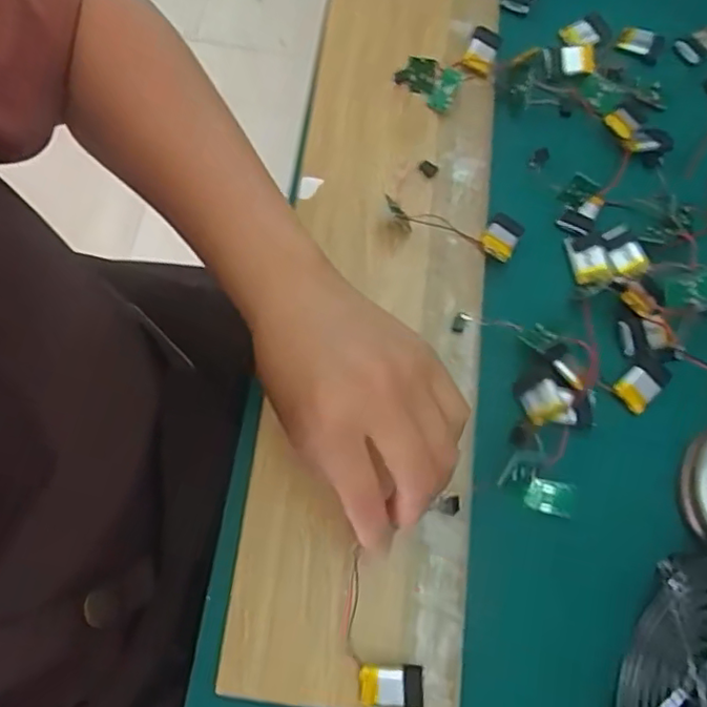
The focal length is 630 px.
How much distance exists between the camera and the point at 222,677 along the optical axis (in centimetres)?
30.7

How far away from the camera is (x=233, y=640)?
0.312 meters

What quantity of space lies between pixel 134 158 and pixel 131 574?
22.1cm

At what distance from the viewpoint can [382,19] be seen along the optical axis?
1.469ft

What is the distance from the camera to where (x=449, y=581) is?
33.3 centimetres

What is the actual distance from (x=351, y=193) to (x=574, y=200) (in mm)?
139

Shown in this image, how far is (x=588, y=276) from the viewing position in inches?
15.55

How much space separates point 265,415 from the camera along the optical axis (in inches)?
12.94

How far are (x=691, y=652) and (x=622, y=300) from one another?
0.189m

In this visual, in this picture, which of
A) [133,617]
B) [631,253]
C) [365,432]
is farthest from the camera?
[631,253]

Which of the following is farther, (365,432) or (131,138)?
(131,138)

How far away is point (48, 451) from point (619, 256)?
0.342 metres

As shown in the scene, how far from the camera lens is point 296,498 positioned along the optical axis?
327 millimetres

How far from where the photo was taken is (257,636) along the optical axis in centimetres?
31.4

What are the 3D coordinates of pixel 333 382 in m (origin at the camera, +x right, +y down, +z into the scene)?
(-0.009, 0.012, 0.268)

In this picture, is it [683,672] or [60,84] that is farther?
[60,84]

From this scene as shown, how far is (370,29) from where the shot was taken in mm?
447

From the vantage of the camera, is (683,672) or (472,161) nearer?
(683,672)

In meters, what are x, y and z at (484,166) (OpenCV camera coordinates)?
(0.084, -0.121, 0.415)

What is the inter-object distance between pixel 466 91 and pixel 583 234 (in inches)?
4.74

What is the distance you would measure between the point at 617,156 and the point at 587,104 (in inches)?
1.69

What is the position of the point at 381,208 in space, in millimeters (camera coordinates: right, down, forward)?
(18, -92, 404)

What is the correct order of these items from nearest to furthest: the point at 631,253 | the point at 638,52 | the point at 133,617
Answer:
the point at 133,617 < the point at 631,253 < the point at 638,52
